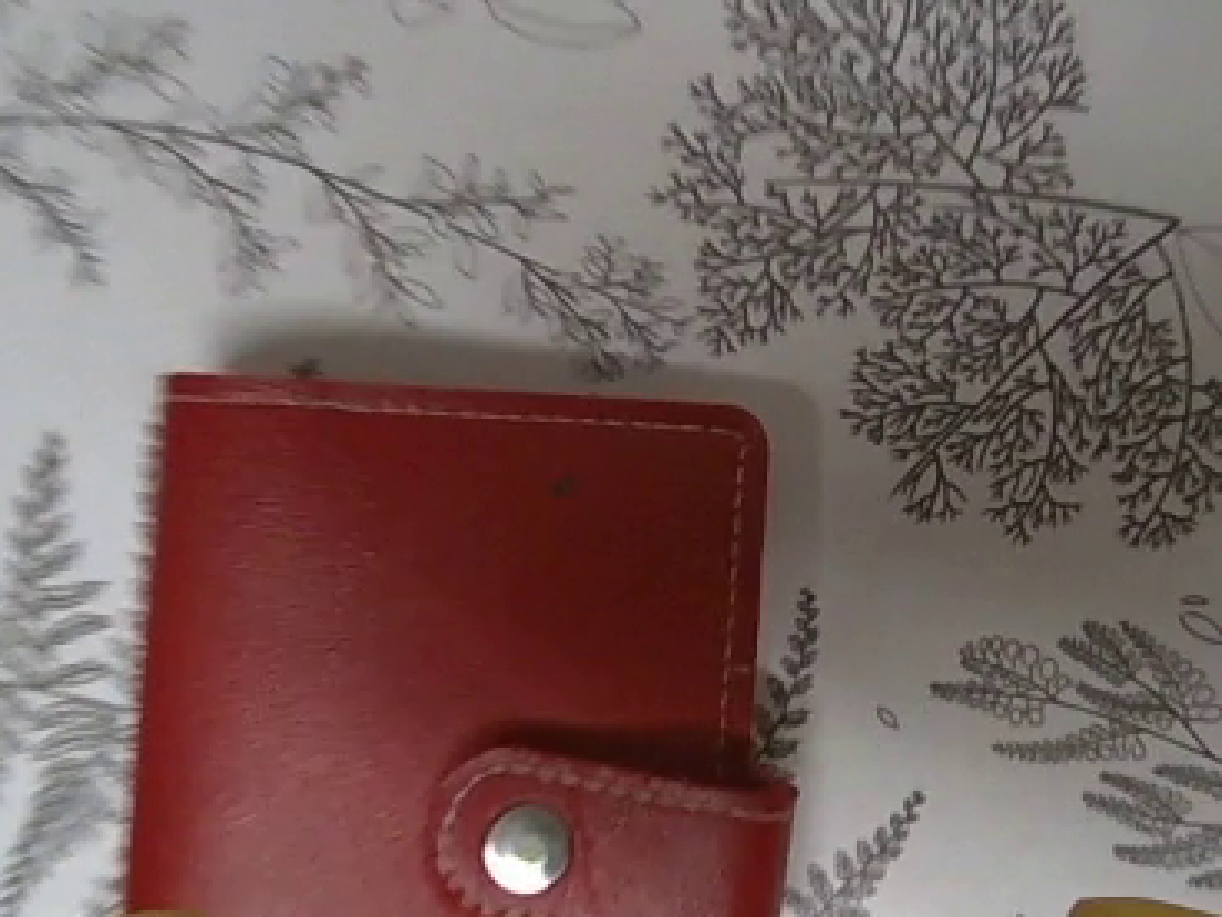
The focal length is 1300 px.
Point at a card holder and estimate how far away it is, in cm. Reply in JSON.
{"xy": [433, 809], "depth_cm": 15.0}
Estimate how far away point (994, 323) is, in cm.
16.1
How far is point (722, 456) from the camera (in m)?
0.15
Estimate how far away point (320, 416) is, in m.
0.15
